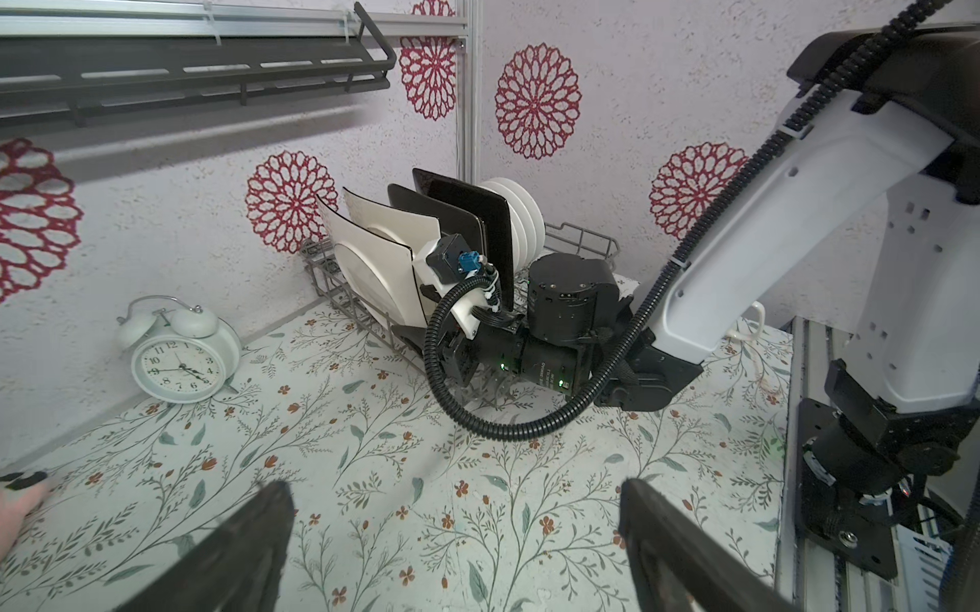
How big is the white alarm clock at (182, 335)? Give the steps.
True size ≈ 13.3 cm
Endpoints: (141, 387), (205, 308)
Size in pixels = √((205 − 141)² + (387 − 308)²) = 102 px
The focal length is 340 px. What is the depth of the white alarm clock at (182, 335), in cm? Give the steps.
Depth = focal length × true size / size in pixels = 340 × 13.3 / 102 = 44.3 cm
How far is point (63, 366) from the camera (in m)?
0.451
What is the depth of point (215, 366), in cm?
46.5
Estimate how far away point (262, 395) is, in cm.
49.5
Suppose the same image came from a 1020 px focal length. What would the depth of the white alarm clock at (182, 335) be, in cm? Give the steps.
Depth = focal length × true size / size in pixels = 1020 × 13.3 / 102 = 133.0 cm
